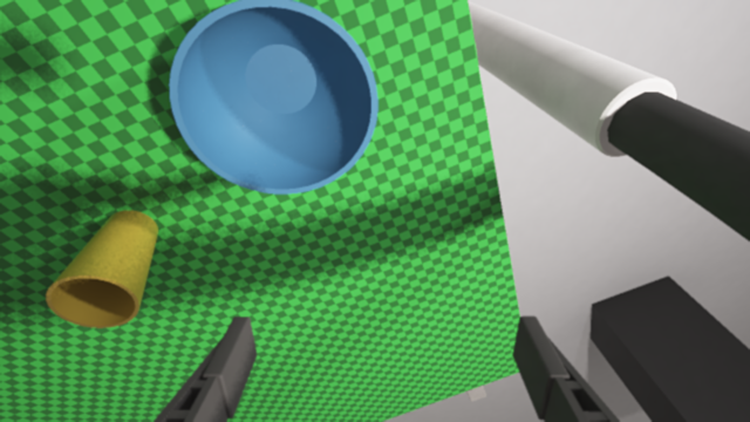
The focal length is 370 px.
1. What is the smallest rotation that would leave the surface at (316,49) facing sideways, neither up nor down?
About 42°
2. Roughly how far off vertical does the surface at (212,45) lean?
About 28°
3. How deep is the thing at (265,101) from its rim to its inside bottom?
About 6.9 cm
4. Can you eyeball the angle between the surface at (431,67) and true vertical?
About 90°
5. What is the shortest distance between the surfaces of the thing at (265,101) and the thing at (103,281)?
About 12.2 cm
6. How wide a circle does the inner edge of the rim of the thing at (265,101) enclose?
About 13.5 cm
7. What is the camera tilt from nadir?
About 38°
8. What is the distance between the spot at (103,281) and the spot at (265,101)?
About 23.1 cm
